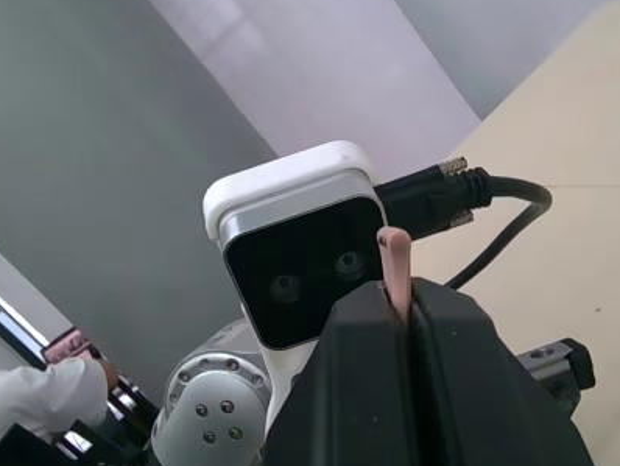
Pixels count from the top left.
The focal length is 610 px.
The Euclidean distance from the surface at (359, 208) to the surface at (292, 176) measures 2.0 cm.
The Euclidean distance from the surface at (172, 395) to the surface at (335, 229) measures 14.1 cm.
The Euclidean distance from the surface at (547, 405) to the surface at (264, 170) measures 11.6 cm.
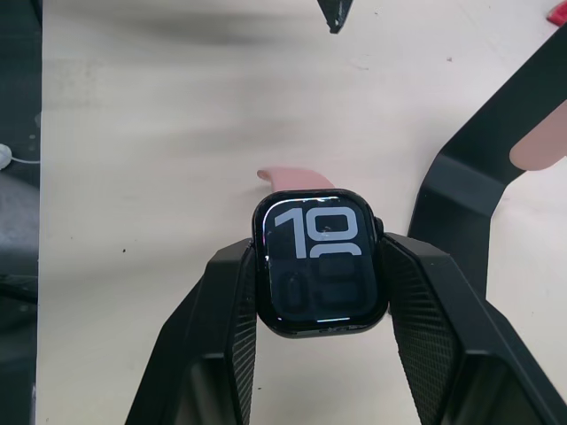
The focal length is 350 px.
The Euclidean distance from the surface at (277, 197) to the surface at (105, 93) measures 18.3 cm.
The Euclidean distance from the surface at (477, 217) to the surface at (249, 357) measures 20.8 cm.
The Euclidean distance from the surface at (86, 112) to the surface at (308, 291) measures 19.7 cm.
